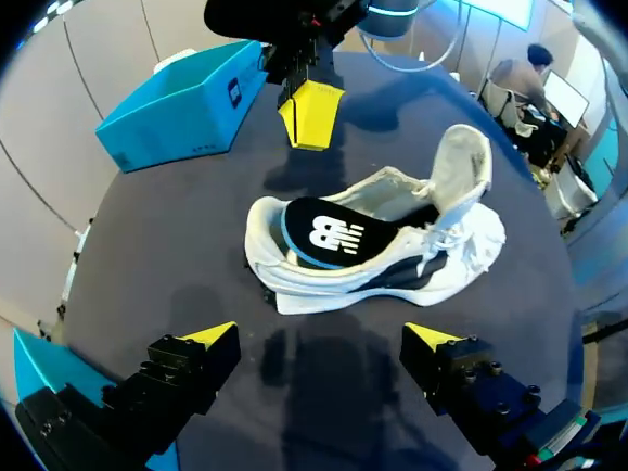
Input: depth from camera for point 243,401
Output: 0.184 metres
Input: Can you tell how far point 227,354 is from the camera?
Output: 0.085 metres
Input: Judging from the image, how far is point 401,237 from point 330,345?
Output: 0.136 metres
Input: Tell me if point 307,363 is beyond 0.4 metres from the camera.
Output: no
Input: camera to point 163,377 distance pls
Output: 0.050 metres
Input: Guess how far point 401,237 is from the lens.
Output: 0.144 metres
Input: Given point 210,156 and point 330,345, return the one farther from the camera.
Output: point 210,156
